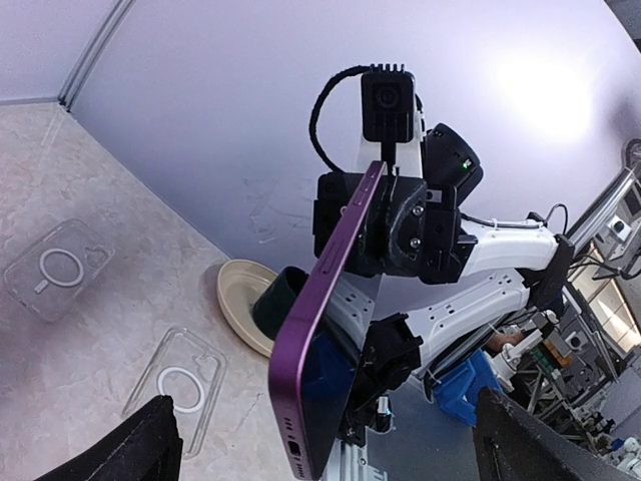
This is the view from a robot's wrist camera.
The 3D distance between pixel column 303, row 81 and pixel column 40, row 403 comes to 23.1 in.
Of pixel column 538, row 233 and pixel column 303, row 81, the one farther from the camera is pixel column 303, row 81.
From the lens, pixel column 573, row 80 is about 20.6 in away.
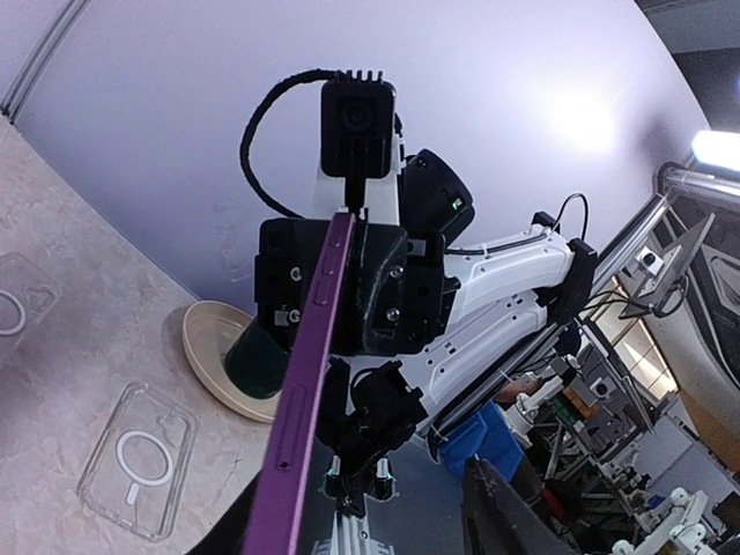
The 3D distance between pixel column 674, row 407 and pixel column 22, row 190 comes to 165.4 in.
Of pixel column 347, row 60 and pixel column 639, row 201, the one farther from the camera is pixel column 639, row 201.
From the lens, pixel column 158, row 364 is about 15.8 in away.
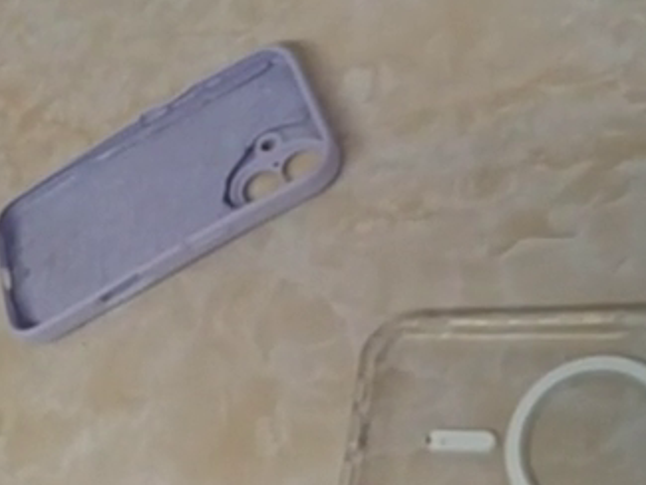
The 3D distance between pixel column 555, row 436 and pixel column 605, row 376 comes to 0.9 in.
Of pixel column 50, row 167 and pixel column 605, row 376, the one farther from the camera is pixel column 50, row 167.
From the lens, pixel column 605, row 388 is about 11.8 in away.
